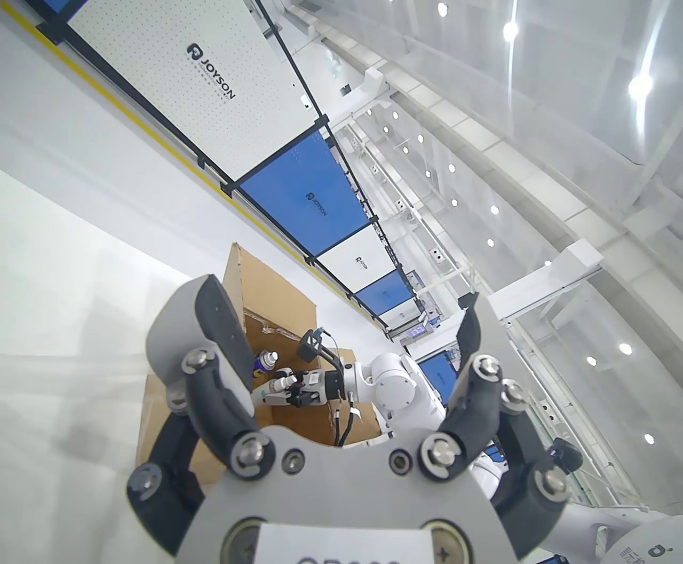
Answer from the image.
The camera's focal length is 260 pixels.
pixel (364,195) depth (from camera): 316.0 cm
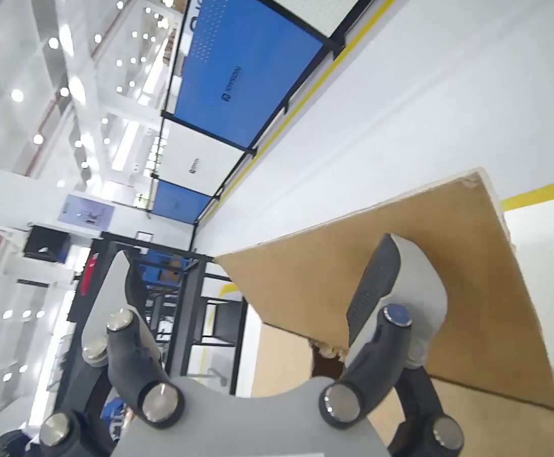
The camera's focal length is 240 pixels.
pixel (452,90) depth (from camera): 102.2 cm
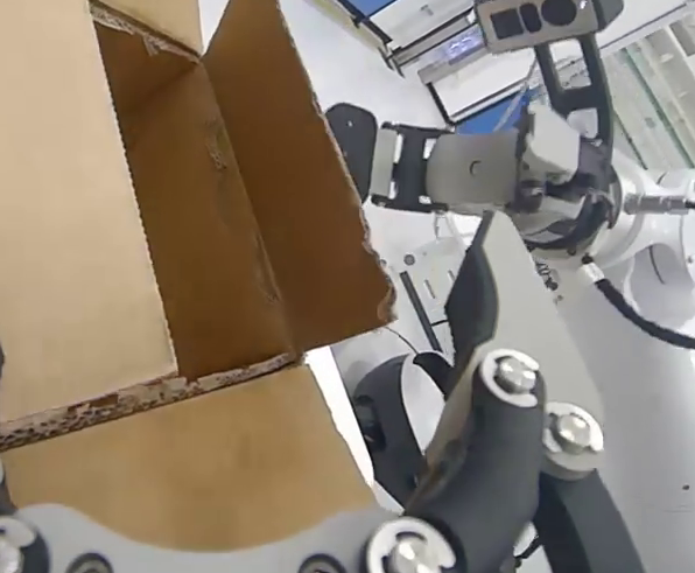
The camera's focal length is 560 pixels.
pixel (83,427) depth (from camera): 19.4 cm
